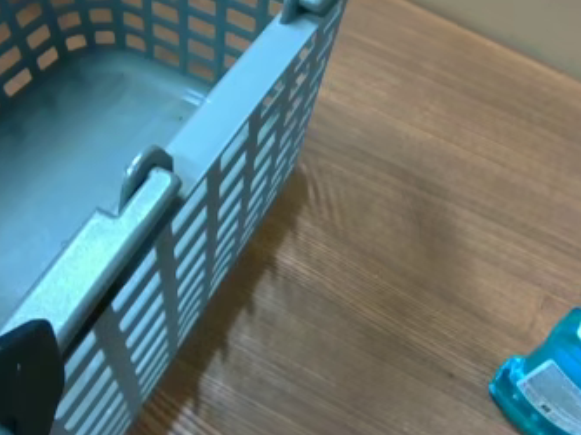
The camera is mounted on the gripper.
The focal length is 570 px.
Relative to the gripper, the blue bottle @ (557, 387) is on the right.
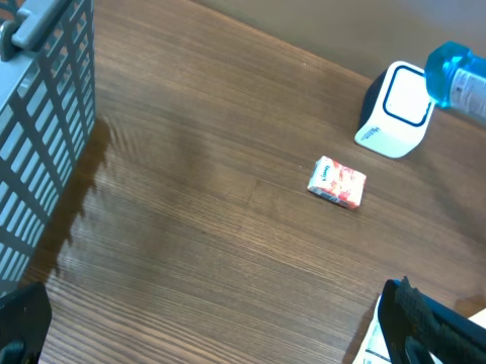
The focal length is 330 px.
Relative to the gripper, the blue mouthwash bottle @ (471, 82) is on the right.
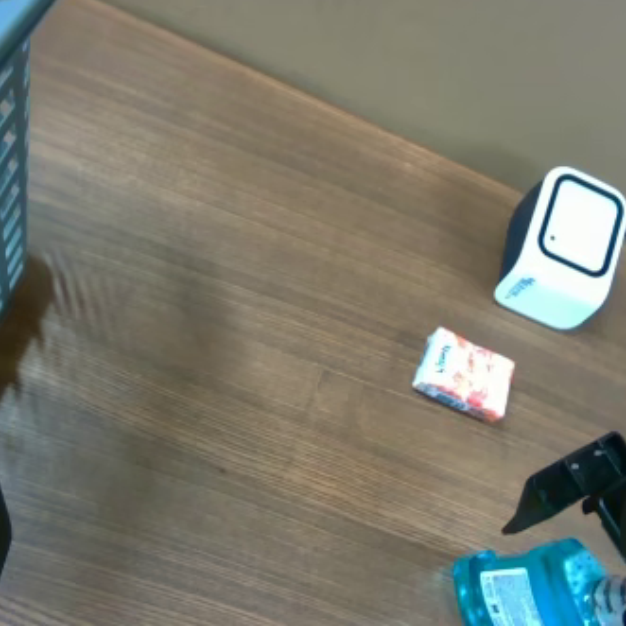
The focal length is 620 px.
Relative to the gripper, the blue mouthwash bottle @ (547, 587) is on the right.
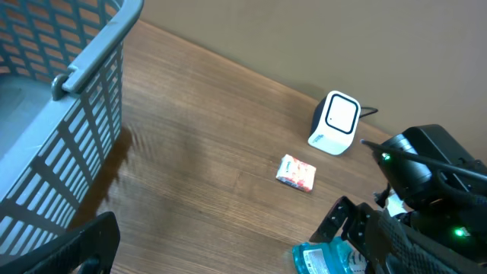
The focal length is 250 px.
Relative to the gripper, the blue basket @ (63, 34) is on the left.
